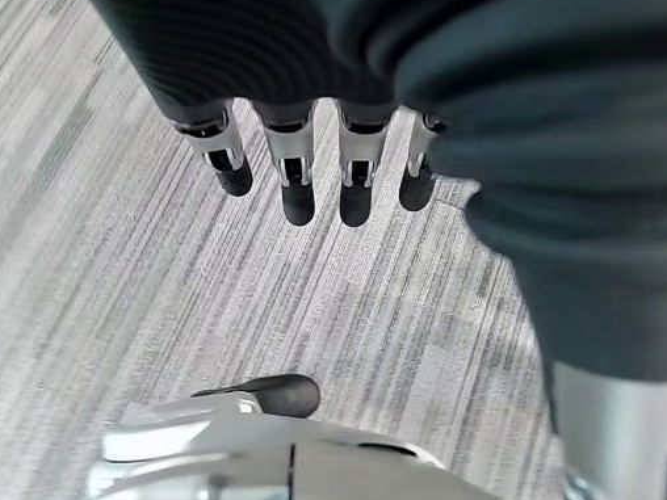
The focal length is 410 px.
Query: From the camera's point of view, is the spot at (x=259, y=347) more than 1000 millimeters away? True or false?
Result: False
Query: what depth is the spot at (x=175, y=209) at
Report lengths in millimeters. Just the number.
Result: 588
Query: what is distance of the spot at (x=100, y=5) to the camera
Report lengths in millimeters. Just the number.
Result: 76
Query: Estimate how far from the lens the spot at (x=331, y=21) is. Report lengths in millimeters. Just the number.
Result: 64
Query: Between the spot at (x=437, y=125) and the spot at (x=104, y=261), what's closest to the camera?
Result: spot at (x=437, y=125)
Query: Give me the range from the camera to the spot at (x=298, y=40). Report lengths in millimeters. Just the number.
Result: 79
Query: How far are the spot at (x=259, y=347) and the spot at (x=104, y=261) from each other, in millimeters? Just the number.
Result: 241
